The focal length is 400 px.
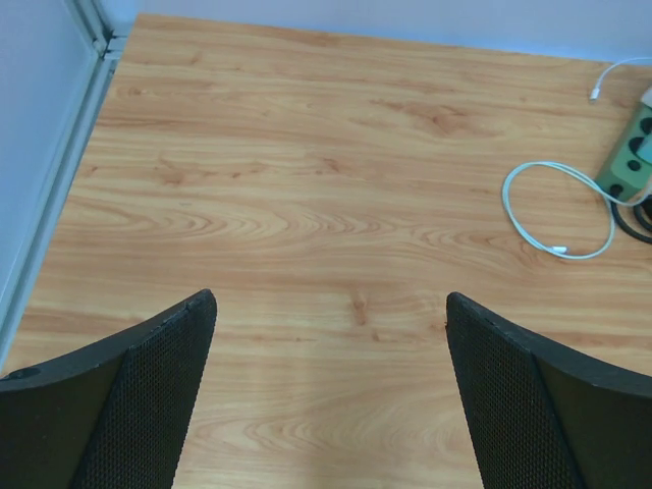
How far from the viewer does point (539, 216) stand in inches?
18.55

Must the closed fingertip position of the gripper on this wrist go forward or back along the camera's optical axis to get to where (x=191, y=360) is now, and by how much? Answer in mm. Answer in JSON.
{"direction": "back", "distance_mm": 27}

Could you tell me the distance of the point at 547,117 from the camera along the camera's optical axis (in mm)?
544

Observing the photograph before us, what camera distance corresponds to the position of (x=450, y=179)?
483 mm

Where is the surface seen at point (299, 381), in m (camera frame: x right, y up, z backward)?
(-0.031, -0.124, -0.368)

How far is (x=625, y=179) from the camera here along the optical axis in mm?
471

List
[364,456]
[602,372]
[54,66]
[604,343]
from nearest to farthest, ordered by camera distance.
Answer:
[602,372], [364,456], [604,343], [54,66]

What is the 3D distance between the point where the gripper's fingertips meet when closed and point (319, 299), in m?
0.258

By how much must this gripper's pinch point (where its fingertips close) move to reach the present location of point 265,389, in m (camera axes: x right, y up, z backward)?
(-0.061, -0.110, -0.214)

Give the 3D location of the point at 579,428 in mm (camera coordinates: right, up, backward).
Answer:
(43, -31, -68)

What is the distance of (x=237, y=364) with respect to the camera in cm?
37.0

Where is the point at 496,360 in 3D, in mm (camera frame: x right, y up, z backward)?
(42, -29, -101)

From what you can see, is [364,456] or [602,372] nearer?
[602,372]

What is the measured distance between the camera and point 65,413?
0.065 metres

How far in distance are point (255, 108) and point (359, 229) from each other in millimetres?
212

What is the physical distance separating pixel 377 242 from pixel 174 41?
40.3 centimetres

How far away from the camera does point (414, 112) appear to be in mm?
526

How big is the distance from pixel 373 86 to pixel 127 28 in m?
0.371

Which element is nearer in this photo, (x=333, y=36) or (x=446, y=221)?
(x=446, y=221)

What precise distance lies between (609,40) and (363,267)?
0.535 meters

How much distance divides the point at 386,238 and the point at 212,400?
23.9 cm

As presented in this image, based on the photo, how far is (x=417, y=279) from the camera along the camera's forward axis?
0.423 m

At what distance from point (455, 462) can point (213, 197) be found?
0.359 metres

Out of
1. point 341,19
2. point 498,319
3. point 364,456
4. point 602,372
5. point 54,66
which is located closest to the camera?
point 602,372

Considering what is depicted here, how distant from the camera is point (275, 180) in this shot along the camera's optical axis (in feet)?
1.512

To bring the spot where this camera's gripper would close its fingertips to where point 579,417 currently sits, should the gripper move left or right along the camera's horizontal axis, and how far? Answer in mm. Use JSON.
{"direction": "right", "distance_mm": 44}
